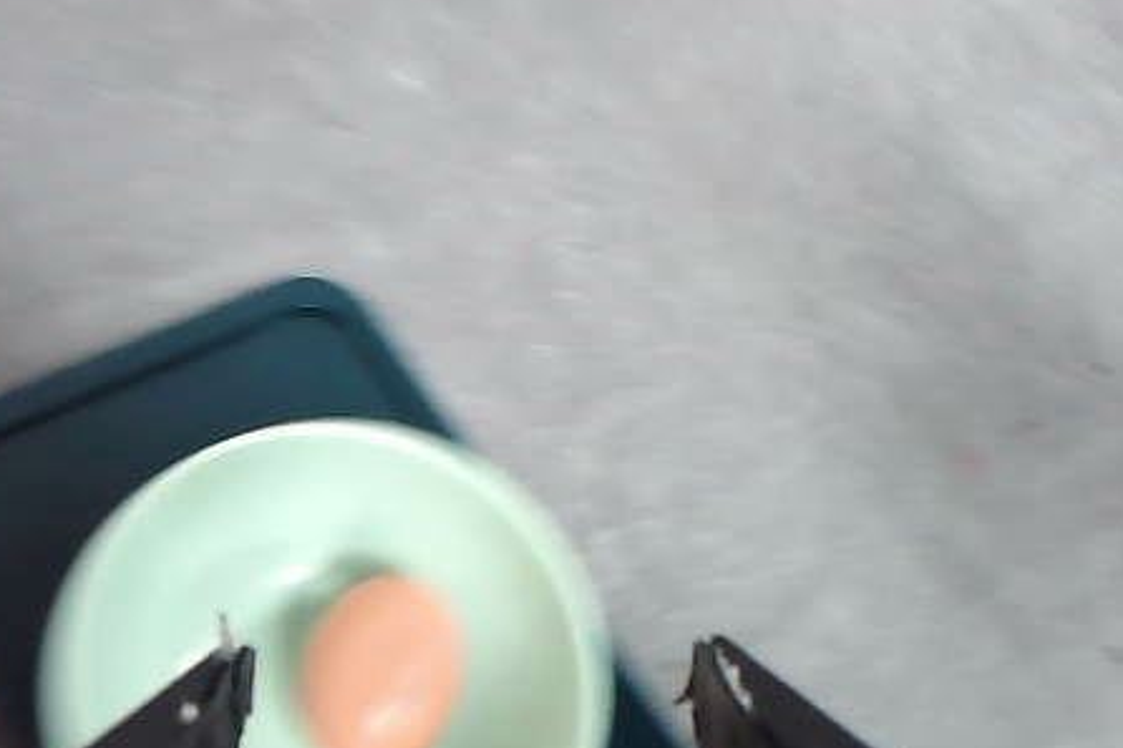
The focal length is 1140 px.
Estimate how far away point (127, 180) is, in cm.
41.4
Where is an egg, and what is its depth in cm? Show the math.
Position in the image: (381, 668)
Edges: (300, 678), (462, 678)
Apparent size = 462 - 300 = 162 px
Physical size ≈ 4.6 cm
Distance from the camera = focal length × physical size / apparent size = 1140 × 4.6 / 162 = 32.4 cm
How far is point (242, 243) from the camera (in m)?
0.413
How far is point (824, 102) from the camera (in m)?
0.521
